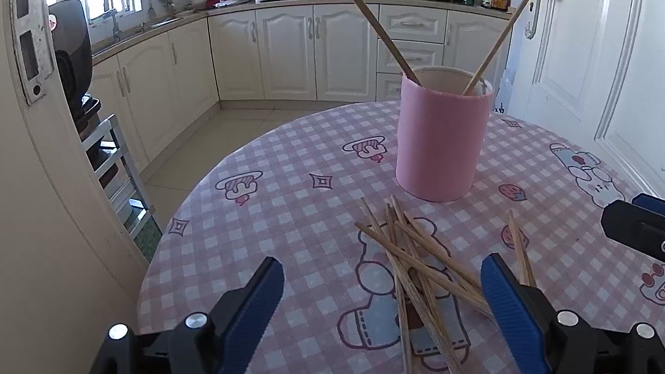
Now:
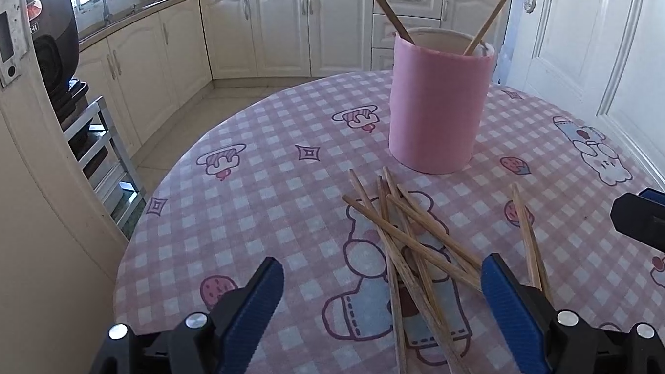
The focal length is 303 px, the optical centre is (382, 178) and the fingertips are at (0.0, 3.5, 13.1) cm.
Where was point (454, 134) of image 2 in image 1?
[456, 165]
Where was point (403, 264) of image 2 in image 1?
[409, 282]
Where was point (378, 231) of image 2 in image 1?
[387, 253]
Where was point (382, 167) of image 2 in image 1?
[390, 195]
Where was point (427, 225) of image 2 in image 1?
[431, 248]
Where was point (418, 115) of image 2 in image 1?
[423, 148]
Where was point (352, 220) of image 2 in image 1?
[363, 244]
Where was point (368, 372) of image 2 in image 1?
out of view
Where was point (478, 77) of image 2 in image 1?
[477, 115]
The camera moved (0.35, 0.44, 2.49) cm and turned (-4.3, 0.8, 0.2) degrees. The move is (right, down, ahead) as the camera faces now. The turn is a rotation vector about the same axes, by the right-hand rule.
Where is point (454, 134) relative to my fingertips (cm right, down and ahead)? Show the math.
Same point in image 1: (456, 165)
Lens distortion: small
Corrected for the turn = (456, 165) rotated by (4.3, -0.8, -0.2) degrees = (452, 142)
Shift in y = 142 − 134 = 8 px, too small to triangulate
Depth by eye ≈ 23.5 cm
Right of the camera = (x − centre x) × depth ÷ focal length = (454 − 382) × 23.5 ÷ 303 = 5.6 cm
Down from the camera = (y − centre y) × depth ÷ focal length = (134 − 178) × 23.5 ÷ 303 = -3.4 cm
Offset = (right, down, depth) − fingertips = (5.6, -3.4, 23.5) − (0.0, 3.5, 13.1) = (5.6, -6.9, 10.4) cm
Between the fingers? no
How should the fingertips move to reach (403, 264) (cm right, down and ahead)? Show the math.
Same point in image 1: (409, 282)
Lens distortion: small
Corrected for the turn = (409, 282) rotated by (4.3, -0.8, -0.2) degrees = (404, 257)
Shift in y = 257 − 264 = -7 px, too small to triangulate
Depth by eye ≈ 17.9 cm
Right of the camera = (x − centre x) × depth ÷ focal length = (403 − 382) × 17.9 ÷ 303 = 1.2 cm
Down from the camera = (y − centre y) × depth ÷ focal length = (264 − 178) × 17.9 ÷ 303 = 5.1 cm
Offset = (right, down, depth) − fingertips = (1.2, 5.1, 17.9) − (0.0, 3.5, 13.1) = (1.2, 1.6, 4.8) cm
Between the fingers? no
